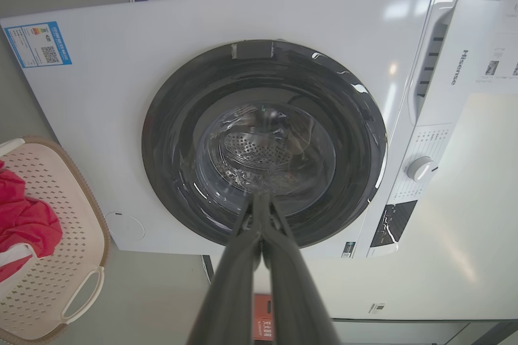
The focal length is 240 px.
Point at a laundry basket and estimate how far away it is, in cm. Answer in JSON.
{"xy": [26, 320], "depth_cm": 37.0}
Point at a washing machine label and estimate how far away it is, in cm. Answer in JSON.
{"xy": [35, 40], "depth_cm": 40.2}
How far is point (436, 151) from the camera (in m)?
0.49
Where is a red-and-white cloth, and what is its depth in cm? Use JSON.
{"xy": [9, 230], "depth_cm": 36.7}
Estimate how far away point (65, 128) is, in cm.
49.5
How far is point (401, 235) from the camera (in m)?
0.63
